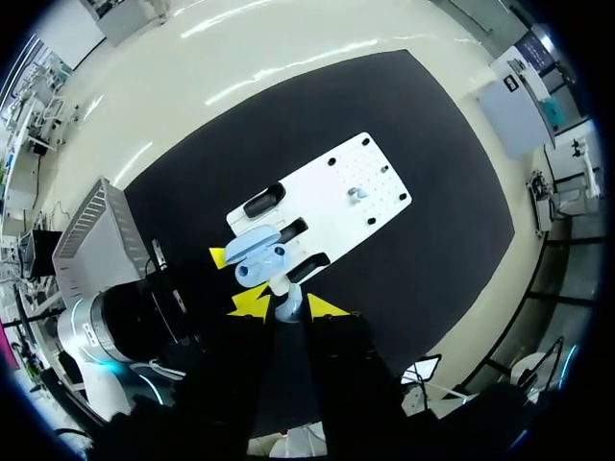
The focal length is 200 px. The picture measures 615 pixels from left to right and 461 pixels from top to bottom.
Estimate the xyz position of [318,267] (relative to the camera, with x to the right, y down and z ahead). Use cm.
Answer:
(3.6, 6.9, 31.8)

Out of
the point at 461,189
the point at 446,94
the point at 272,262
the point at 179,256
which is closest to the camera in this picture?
the point at 272,262

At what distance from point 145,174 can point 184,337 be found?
1.107ft

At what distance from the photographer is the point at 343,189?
329 mm

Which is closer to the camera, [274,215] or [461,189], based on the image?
[274,215]

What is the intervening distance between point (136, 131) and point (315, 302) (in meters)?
0.515

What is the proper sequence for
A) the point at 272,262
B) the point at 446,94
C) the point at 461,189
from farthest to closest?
1. the point at 446,94
2. the point at 461,189
3. the point at 272,262

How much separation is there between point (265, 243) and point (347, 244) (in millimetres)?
197

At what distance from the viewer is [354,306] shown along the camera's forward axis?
1.032 ft

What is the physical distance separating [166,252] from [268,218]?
0.648 ft

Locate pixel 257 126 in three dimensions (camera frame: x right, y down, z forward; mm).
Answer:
(-71, -180, 338)

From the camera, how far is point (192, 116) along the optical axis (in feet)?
1.096

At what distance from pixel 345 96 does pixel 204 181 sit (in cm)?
32.5

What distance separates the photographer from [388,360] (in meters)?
0.306

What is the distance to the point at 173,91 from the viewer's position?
0.341 meters

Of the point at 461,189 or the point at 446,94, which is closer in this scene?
the point at 461,189

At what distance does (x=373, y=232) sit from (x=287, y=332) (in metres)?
0.221

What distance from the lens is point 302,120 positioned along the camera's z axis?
342 mm

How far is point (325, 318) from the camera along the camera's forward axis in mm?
86

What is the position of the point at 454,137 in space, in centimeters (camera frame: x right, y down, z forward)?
(39.3, -21.6, 35.8)

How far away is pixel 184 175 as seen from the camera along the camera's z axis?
32.4cm

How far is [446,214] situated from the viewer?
13.30 inches
